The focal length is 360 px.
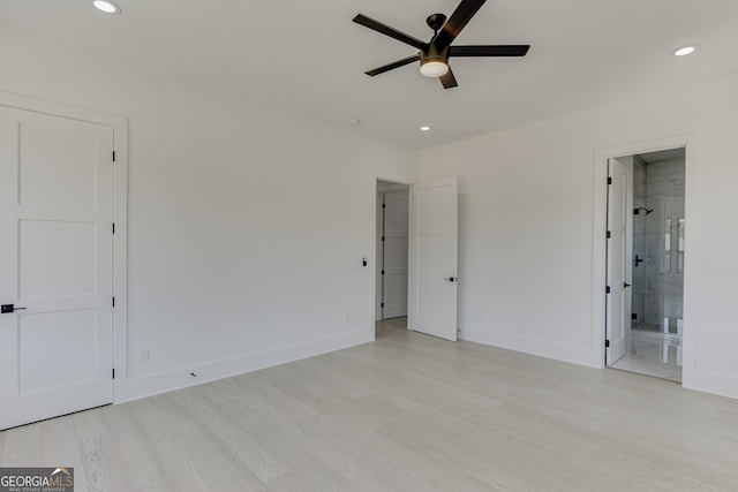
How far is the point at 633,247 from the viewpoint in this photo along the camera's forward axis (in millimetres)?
6055

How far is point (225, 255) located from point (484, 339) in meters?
3.55

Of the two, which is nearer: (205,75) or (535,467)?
(535,467)

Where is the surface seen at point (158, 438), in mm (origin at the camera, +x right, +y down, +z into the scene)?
(-1480, 1354, 2525)

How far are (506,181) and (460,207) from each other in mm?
770

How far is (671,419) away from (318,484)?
9.10 feet

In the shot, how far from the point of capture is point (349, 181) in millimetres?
4785

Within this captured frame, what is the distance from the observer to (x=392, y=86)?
3.45 metres

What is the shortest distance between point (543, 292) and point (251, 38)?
4.10 meters

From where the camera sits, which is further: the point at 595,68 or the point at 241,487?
the point at 595,68

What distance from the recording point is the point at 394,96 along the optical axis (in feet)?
12.0

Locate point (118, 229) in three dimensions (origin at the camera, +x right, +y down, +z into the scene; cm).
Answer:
(-211, -14, 302)

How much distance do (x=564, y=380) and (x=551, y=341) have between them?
31.2 inches

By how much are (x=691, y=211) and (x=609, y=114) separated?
1283mm

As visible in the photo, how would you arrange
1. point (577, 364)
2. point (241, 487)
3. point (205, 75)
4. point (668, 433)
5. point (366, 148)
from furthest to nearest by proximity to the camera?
point (366, 148) > point (577, 364) > point (205, 75) > point (668, 433) > point (241, 487)

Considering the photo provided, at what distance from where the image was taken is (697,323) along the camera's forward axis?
11.1 feet

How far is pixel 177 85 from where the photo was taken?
334 cm

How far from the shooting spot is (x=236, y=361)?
12.3 feet

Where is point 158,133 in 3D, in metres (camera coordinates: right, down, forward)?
(-1.90, -1.02, 3.23)

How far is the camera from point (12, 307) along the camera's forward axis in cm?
260

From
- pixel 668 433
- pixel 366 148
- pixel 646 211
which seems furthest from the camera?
pixel 646 211

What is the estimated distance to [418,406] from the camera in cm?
306

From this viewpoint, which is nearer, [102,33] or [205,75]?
[102,33]
